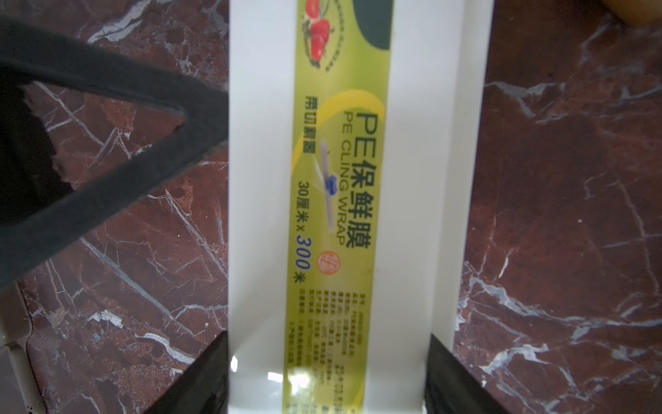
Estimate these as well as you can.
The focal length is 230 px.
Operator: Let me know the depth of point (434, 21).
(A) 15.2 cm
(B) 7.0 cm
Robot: B
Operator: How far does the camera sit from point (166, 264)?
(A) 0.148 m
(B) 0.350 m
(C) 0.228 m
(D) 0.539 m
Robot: C
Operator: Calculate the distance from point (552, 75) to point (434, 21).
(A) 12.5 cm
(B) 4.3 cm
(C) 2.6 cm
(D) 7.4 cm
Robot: A
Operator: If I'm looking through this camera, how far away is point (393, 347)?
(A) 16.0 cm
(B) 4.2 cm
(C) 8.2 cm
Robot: C
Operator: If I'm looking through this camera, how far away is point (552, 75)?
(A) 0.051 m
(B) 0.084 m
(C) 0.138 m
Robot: C
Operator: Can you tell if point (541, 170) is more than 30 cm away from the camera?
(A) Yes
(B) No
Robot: B
